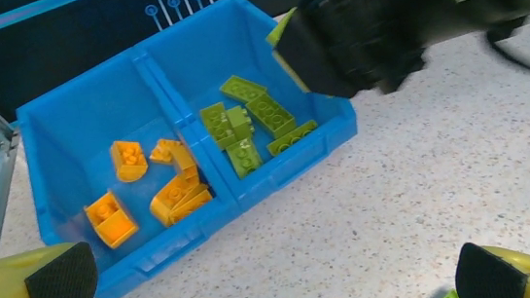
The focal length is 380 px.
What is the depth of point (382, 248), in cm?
35.7
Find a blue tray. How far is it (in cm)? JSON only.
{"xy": [59, 123], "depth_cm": 46.2}
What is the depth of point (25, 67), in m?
0.59
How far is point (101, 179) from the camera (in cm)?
48.4
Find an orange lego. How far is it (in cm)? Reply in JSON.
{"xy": [113, 225], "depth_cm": 39.0}
